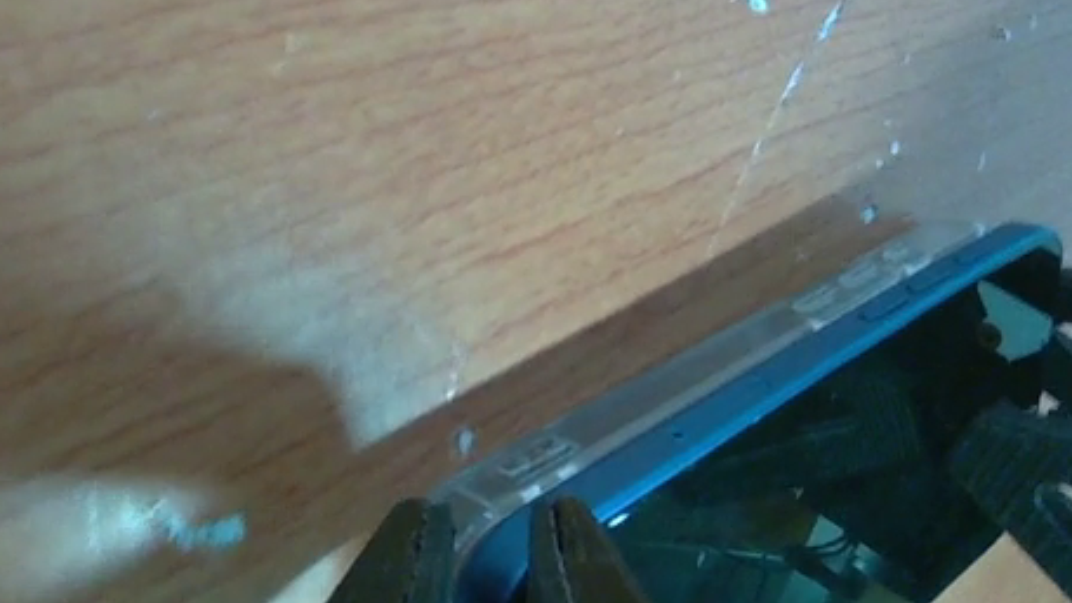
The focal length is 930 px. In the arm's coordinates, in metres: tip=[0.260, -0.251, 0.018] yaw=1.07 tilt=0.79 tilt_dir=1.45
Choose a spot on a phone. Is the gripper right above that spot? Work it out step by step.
Phone: at (778, 580)
Going straight down, the gripper lands at: (488, 556)
Gap right in the picture ≈ 0.068 m
Gap up in the picture ≈ -0.033 m
Picture right, in the arm's axes = (cos(yaw), sin(yaw)) = (cos(1.07), sin(1.07)) = (0.480, 0.877)
Picture up, in the arm's axes = (-sin(yaw), cos(yaw)) = (-0.877, 0.480)
Move = gap right × picture right + gap up × picture up = 0.068 × (0.480, 0.877) + (-0.033) × (-0.877, 0.480) = (0.062, 0.044) m
Target = tip + move = (0.260, -0.251) + (0.062, 0.044) = (0.322, -0.207) m
Length of the move = √(0.062² + 0.044²) = 0.076 m
Lined up (within 0.02 m)? 0.076 ≥ 0.02, so no
